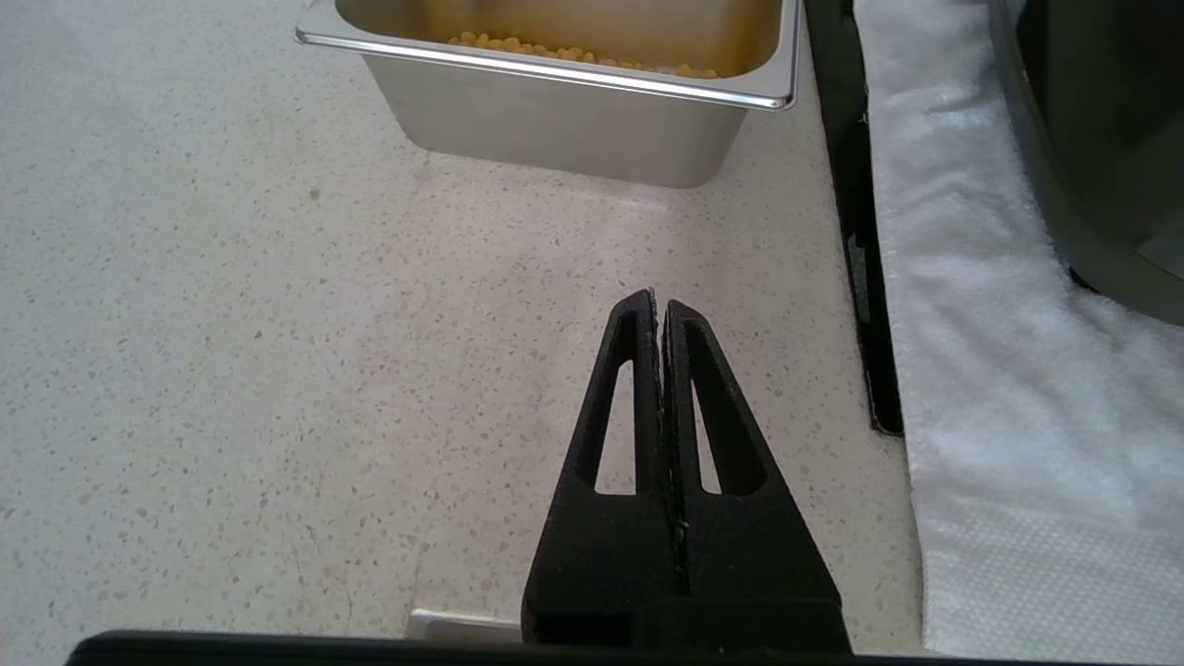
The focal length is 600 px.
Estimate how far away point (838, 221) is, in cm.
31.6
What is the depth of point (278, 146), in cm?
34.6
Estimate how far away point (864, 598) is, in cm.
23.9
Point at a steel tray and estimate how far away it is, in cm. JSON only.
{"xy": [573, 119], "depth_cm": 28.5}
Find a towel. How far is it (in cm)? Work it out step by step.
Position in the image: (980, 371)
Opposite edges: (893, 346), (1151, 317)
Apparent span = sqrt((1151 - 893)**2 + (346 - 317)**2) = 260 px
Physical span ~ 12.6 cm
Depth = focal length * physical span / apparent span = 600 * 12.6 / 260 = 29.1 cm
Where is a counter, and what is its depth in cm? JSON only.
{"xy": [231, 325], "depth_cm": 29.4}
